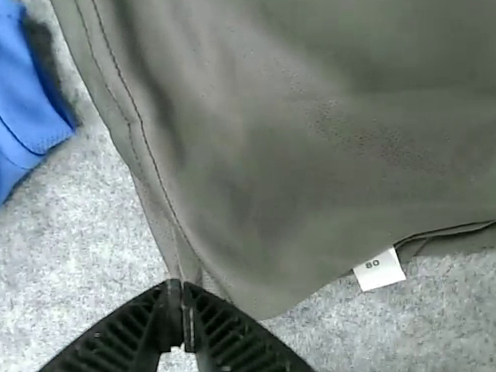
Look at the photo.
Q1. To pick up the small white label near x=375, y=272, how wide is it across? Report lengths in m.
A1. 0.017 metres.

